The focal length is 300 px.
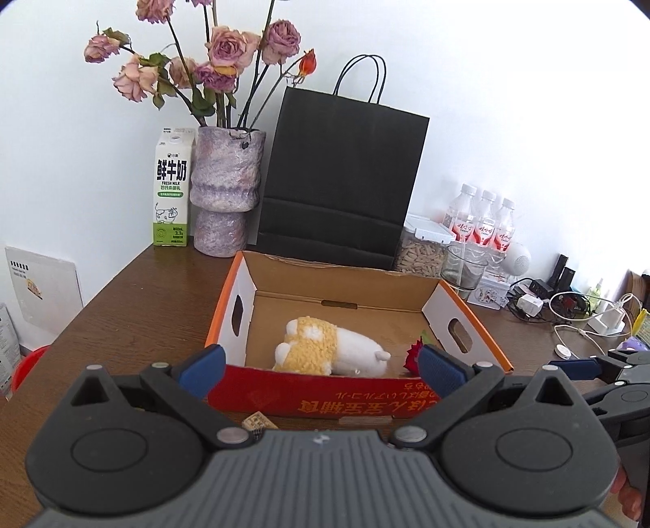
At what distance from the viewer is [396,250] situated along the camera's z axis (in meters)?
0.574

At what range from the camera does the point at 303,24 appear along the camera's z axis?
45.6 cm

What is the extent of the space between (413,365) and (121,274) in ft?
1.533

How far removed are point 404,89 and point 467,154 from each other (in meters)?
0.200

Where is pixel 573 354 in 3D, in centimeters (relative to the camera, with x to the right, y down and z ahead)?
(52.1, 17.1, 45.0)

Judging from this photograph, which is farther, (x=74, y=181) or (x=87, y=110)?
(x=74, y=181)

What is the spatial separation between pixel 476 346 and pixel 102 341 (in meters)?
0.477

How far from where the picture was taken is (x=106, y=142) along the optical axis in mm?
535

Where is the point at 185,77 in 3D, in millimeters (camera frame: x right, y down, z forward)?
(-240, -341, 412)

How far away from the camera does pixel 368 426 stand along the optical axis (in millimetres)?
280

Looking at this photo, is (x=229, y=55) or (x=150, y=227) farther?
(x=150, y=227)

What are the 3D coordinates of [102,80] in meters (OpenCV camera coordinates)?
(-0.521, -0.454, 0.463)

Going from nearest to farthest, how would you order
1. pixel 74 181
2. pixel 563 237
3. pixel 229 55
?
pixel 229 55 < pixel 74 181 < pixel 563 237

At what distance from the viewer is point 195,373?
0.104 meters

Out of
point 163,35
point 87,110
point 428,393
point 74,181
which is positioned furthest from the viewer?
point 74,181

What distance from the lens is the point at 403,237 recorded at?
0.551 meters

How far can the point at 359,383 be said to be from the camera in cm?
25.1

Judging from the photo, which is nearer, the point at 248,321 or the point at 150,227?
the point at 248,321

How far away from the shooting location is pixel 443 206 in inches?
24.99

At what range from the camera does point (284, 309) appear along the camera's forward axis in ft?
1.460

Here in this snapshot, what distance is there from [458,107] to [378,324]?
486mm

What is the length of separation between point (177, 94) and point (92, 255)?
53.4 centimetres

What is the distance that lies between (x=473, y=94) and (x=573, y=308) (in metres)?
0.644
